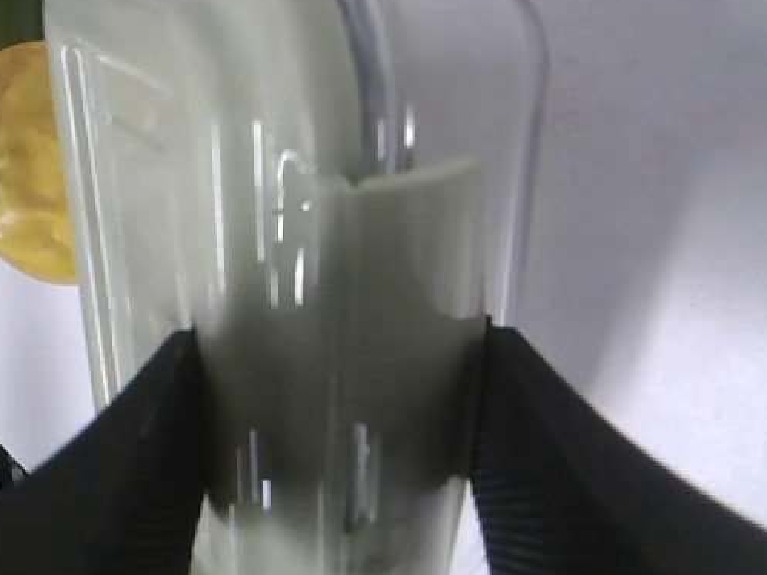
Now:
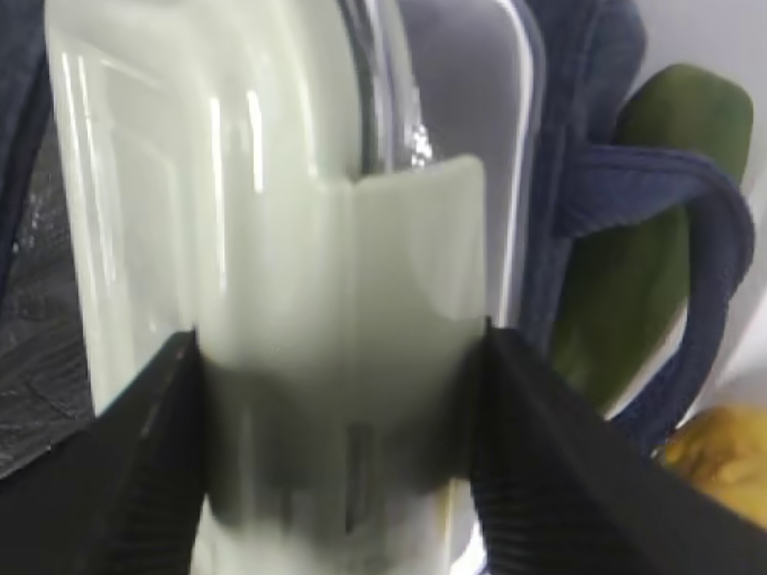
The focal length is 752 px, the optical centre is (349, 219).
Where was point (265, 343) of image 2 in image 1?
moved
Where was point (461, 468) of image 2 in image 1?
on the gripper
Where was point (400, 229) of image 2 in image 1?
moved
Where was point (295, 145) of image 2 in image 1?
moved
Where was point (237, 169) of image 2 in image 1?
moved
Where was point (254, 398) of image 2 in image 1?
moved
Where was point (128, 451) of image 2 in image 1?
on the gripper
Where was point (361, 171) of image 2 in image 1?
moved
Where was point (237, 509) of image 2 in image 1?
moved
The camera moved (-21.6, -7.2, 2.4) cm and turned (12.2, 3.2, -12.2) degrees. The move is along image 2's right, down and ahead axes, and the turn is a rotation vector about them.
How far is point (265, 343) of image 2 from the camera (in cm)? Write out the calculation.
Match in image 1: it moved, so can't triangulate
Depth by eye ≈ 9.2 cm
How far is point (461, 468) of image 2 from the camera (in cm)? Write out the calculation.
Match in image 1: it moves with the camera, so can't triangulate
Depth by eye ≈ 10.8 cm
